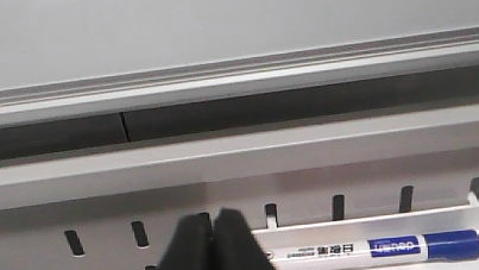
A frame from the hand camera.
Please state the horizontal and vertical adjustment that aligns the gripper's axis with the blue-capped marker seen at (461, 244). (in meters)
The gripper should go 0.129 meters right and 0.105 meters down.
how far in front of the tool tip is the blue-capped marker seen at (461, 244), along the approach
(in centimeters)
Around 15.5 centimeters forward.
